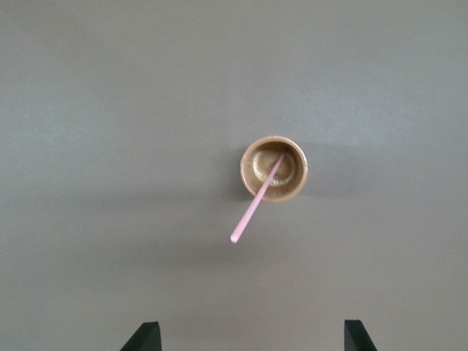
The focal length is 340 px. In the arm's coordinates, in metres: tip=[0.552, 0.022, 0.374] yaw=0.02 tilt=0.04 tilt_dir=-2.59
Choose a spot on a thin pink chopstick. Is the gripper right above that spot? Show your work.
Thin pink chopstick: at (240, 227)
Spot straight below the gripper: (274, 211)
Offset right in the picture ≈ -0.032 m
Offset up in the picture ≈ 0.011 m (measured in the arm's xy plane; from this camera angle, the point appears below the landing spot)
Picture right, in the arm's axes = (cos(yaw), sin(yaw)) = (cos(0.02), sin(0.02)) = (1.000, 0.020)
Picture up, in the arm's axes = (-sin(yaw), cos(yaw)) = (-0.020, 1.000)
Move = offset right × picture right + offset up × picture up = -0.032 × (1.000, 0.020) + 0.011 × (-0.020, 1.000) = (-0.032, 0.010) m
New position = tip + move = (0.552, 0.022) + (-0.032, 0.010) = (0.520, 0.032) m
Distance to move = √((-0.032)² + 0.010²) = 0.034 m
Lined up (within 0.02 m)? 0.034 ≥ 0.02, so no
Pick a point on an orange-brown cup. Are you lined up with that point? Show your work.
Orange-brown cup: at (258, 161)
Spot straight below the gripper: (274, 211)
Offset right in the picture ≈ -0.022 m
Offset up in the picture ≈ 0.080 m
Picture right, in the arm's axes = (cos(yaw), sin(yaw)) = (cos(0.02), sin(0.02)) = (1.000, 0.020)
Picture up, in the arm's axes = (-sin(yaw), cos(yaw)) = (-0.020, 1.000)
Move = offset right × picture right + offset up × picture up = -0.022 × (1.000, 0.020) + 0.080 × (-0.020, 1.000) = (-0.024, 0.080) m
New position = tip + move = (0.552, 0.022) + (-0.024, 0.080) = (0.528, 0.102) m
Distance to move = √((-0.024)² + 0.080²) = 0.084 m
Lined up (within 0.02 m)? 0.084 ≥ 0.02, so no
